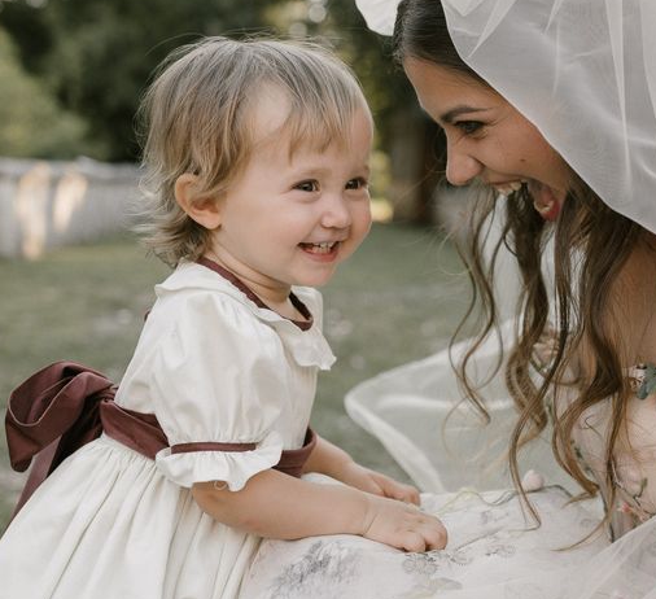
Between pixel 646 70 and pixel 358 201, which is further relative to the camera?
pixel 358 201

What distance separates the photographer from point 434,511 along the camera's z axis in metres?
2.26

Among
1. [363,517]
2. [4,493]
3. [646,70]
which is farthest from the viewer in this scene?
[4,493]

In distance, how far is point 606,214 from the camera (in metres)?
1.87

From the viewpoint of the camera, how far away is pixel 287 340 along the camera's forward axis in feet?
6.66

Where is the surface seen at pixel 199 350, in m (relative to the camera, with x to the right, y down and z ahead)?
(-0.22, 0.09, 1.85)

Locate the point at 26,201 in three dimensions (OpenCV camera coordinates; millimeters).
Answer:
(-3137, -1015, 11547)

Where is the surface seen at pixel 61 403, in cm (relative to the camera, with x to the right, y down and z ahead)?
(-51, 20, 209)

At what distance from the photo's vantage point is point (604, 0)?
1674 millimetres

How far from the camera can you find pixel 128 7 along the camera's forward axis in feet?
68.7

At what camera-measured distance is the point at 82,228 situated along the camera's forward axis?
13752mm

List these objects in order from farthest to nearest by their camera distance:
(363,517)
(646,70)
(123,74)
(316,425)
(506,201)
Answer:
(123,74) → (316,425) → (506,201) → (363,517) → (646,70)

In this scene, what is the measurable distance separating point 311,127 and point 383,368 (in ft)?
13.3

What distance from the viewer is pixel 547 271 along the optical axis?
2.48 metres

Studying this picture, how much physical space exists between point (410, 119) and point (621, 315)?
19.9 m

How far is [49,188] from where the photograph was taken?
479 inches

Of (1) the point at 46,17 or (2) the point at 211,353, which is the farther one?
(1) the point at 46,17

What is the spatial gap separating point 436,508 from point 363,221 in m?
0.63

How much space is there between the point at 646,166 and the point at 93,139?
18555mm

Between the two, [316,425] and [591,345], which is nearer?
[591,345]

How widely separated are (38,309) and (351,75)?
592cm

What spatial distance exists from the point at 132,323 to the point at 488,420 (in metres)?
5.01

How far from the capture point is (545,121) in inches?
67.6
